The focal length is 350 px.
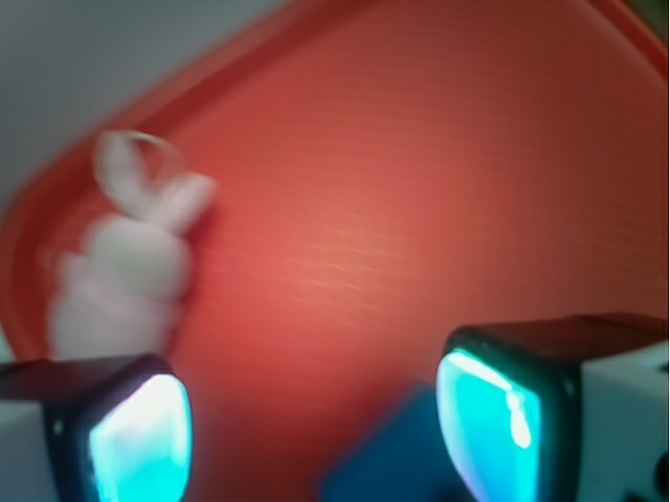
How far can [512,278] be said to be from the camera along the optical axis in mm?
164

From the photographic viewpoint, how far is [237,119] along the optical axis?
0.184 m

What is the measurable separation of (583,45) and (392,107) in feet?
0.433

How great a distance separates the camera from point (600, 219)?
169 mm

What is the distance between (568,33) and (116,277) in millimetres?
286

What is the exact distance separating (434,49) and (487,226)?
0.351 feet

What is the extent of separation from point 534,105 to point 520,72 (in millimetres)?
22

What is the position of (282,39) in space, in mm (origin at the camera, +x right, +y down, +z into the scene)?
(-21, -124, 192)

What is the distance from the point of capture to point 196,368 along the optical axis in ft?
0.525

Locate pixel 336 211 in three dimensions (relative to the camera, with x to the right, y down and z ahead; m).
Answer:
(0.009, -0.022, 0.173)

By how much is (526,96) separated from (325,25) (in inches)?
4.77

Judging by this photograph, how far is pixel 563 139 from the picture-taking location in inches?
7.01

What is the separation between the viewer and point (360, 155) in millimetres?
179

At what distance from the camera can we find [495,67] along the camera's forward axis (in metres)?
0.187

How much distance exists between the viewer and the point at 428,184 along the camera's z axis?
17.5cm

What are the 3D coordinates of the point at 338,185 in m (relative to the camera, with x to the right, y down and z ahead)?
(0.010, -0.036, 0.176)

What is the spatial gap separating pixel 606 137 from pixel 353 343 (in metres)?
0.181

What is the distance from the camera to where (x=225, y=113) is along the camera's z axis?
18.5cm
